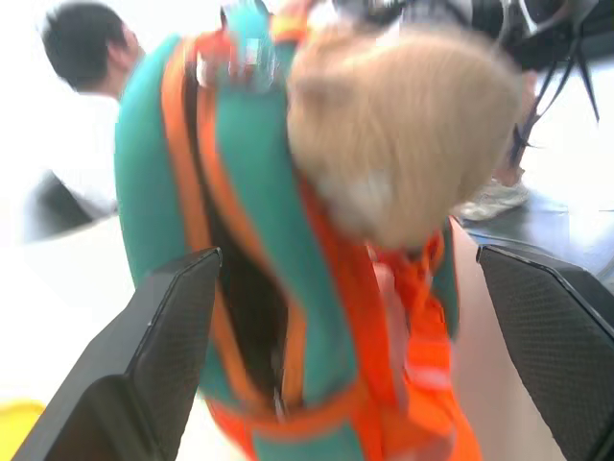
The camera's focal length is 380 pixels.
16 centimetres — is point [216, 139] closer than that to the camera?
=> Yes.
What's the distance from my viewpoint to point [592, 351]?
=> 6.3 centimetres.
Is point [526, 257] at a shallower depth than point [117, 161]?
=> Yes.
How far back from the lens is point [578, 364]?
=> 6.7 centimetres.
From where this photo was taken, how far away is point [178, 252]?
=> 10.9 centimetres.
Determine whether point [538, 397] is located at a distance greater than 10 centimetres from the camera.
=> No.
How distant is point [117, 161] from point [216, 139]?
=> 3.1 centimetres.
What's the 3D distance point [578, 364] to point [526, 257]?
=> 2.4 centimetres.
